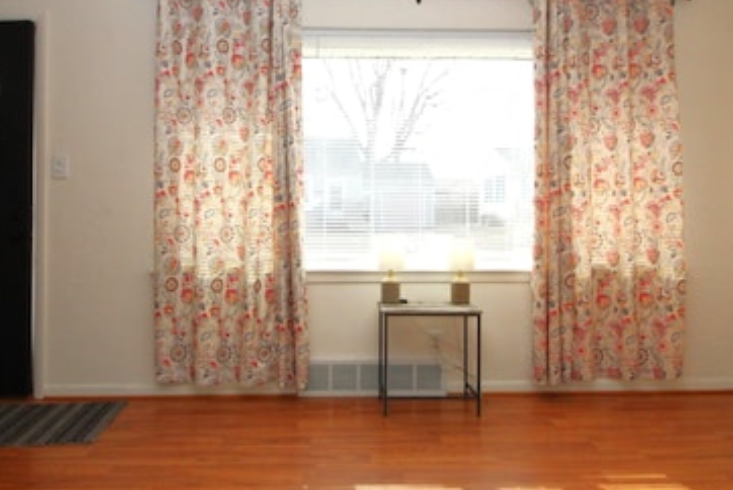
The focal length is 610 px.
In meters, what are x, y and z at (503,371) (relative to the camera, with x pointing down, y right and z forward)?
(0.78, 0.84, 3.84)

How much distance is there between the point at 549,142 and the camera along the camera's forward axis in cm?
369

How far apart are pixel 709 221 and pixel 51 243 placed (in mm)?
4055

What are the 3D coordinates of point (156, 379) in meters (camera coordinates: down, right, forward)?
(0.81, -1.27, 3.65)

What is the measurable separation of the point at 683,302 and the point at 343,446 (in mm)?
2312

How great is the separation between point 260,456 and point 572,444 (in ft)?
4.90

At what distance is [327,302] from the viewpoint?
12.3 ft

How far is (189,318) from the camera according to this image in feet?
11.8

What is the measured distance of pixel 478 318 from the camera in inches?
142

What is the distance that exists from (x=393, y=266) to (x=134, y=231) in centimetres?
158

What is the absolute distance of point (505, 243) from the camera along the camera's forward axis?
3.87m

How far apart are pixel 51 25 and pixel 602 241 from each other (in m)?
3.61

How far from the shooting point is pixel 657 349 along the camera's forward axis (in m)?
3.83

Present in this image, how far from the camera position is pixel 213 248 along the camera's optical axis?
359 cm

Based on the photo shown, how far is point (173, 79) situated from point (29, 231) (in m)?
1.25

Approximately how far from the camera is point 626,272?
377cm

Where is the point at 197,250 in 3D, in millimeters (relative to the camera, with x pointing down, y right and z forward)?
(25, -1011, 3566)

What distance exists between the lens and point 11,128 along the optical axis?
3499mm
